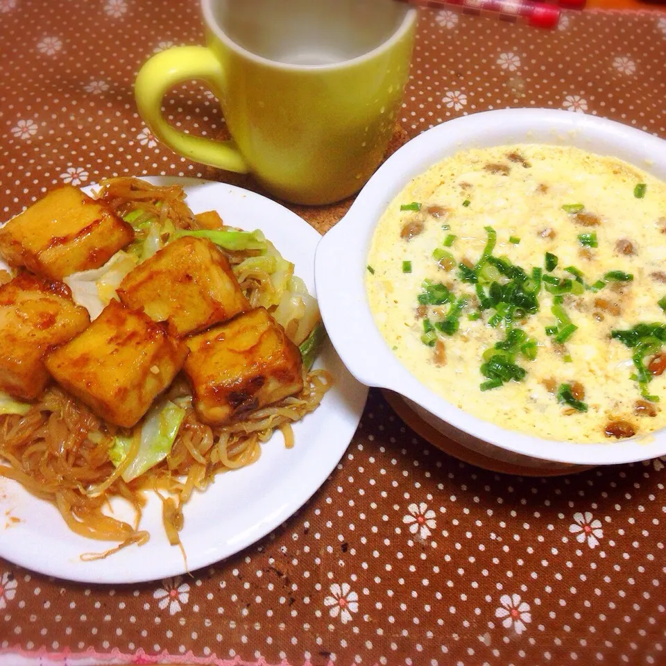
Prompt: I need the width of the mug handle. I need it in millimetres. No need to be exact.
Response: 37 mm

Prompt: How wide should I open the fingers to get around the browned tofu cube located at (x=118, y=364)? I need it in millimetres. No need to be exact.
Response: 47 mm

